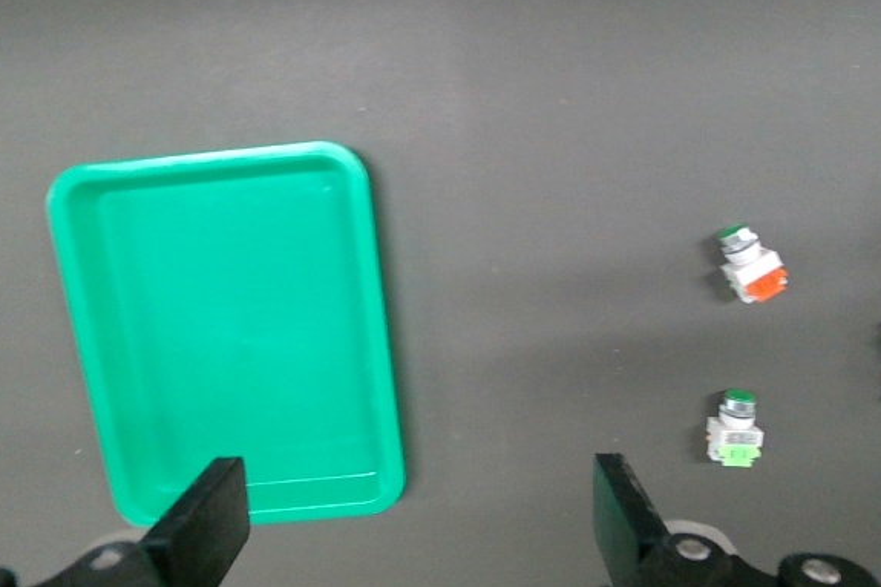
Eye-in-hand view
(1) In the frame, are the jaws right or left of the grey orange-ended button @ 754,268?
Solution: left
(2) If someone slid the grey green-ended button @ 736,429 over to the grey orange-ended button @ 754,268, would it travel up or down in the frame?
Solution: up
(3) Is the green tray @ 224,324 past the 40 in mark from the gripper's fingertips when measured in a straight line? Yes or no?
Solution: no
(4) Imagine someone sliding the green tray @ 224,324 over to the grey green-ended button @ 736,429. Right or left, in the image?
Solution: right
